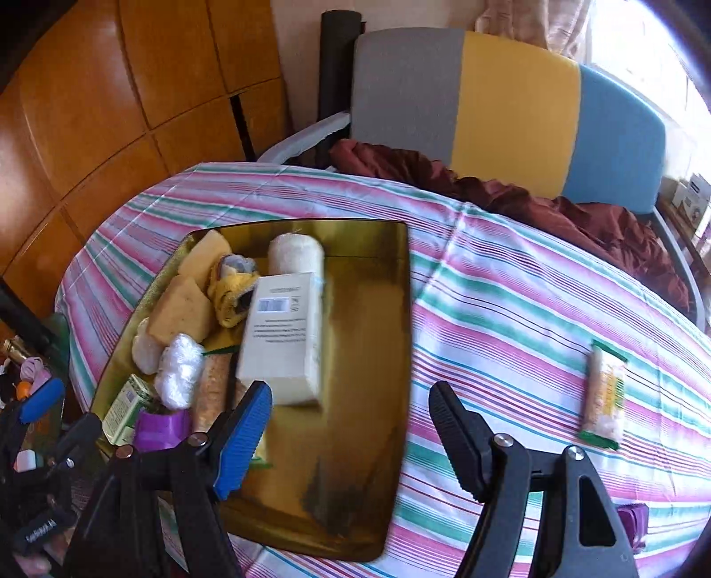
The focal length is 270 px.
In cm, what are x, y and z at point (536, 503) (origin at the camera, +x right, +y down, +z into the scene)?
(14.5, 15.0, 13.4)

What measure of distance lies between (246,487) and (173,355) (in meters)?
0.126

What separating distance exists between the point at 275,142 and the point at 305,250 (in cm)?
117.8

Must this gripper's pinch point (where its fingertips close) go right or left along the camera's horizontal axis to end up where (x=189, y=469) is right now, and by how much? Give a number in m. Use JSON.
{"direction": "left", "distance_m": 0.046}

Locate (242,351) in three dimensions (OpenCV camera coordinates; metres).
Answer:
(-0.074, 0.029, 0.178)

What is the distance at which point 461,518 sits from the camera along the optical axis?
141 mm

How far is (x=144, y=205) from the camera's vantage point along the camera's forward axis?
1.728 ft

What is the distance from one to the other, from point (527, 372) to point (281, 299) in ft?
0.725

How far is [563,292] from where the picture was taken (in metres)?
0.250

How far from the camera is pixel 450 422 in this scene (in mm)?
85

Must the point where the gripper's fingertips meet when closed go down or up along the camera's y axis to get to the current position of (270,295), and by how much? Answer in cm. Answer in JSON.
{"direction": "up", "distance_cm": 4.8}

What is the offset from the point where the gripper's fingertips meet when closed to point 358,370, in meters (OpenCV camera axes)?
(0.006, 0.014, 0.094)

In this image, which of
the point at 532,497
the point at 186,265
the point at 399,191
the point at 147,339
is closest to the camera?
the point at 532,497

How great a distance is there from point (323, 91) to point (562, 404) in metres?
1.157

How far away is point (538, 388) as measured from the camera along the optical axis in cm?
19.2

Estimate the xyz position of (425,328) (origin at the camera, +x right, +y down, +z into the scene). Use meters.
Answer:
(0.068, 0.017, 0.239)

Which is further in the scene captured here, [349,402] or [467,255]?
[467,255]

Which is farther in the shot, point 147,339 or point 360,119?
point 360,119

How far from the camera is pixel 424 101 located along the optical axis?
64.3 cm

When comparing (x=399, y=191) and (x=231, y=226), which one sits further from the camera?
(x=399, y=191)

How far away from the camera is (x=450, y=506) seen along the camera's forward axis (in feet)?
0.484

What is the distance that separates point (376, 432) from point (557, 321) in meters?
0.218

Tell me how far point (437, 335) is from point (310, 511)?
182 millimetres

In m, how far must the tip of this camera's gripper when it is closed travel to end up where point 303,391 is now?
0.066

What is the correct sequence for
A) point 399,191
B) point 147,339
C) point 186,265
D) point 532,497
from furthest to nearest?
point 399,191 > point 186,265 > point 147,339 > point 532,497

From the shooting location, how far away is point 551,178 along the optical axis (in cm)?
58.9

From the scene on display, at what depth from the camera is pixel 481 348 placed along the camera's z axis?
22.1 centimetres
